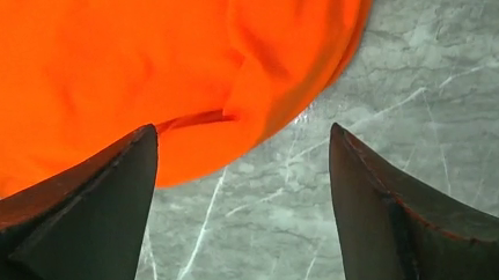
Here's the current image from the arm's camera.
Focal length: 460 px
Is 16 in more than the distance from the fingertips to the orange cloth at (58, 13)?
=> Yes
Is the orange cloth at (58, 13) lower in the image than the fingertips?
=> No
